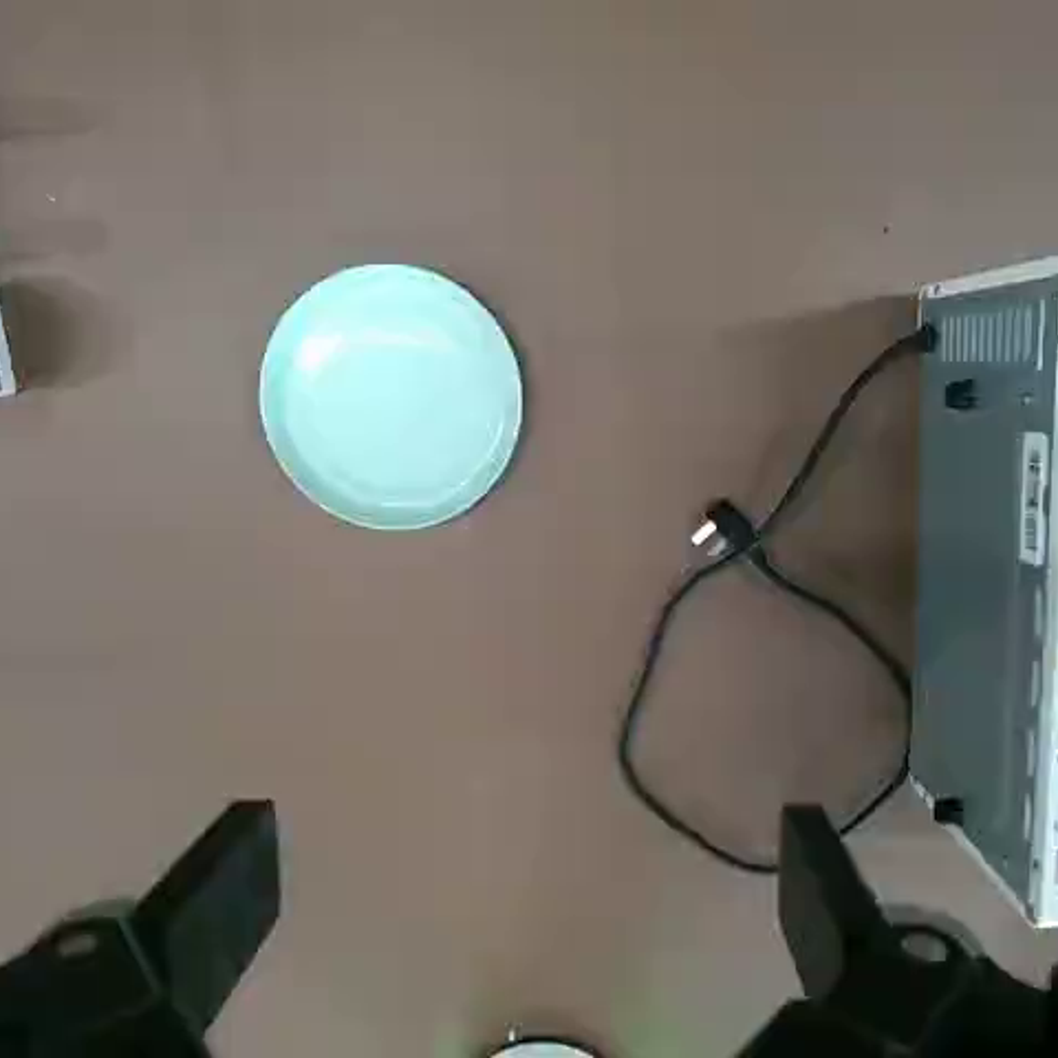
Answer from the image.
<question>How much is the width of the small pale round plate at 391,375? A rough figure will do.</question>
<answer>7 inches.</answer>
